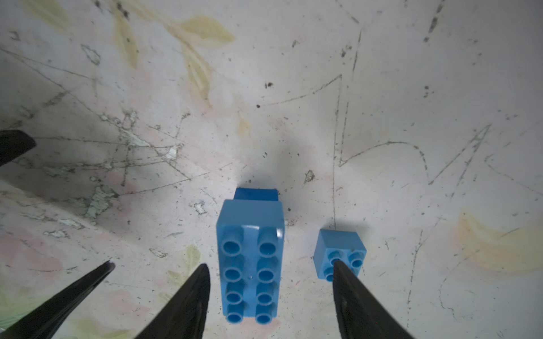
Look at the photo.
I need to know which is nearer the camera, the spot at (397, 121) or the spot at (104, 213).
the spot at (397, 121)

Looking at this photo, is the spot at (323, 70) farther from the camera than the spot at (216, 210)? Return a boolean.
false

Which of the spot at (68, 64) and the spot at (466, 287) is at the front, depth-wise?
the spot at (68, 64)

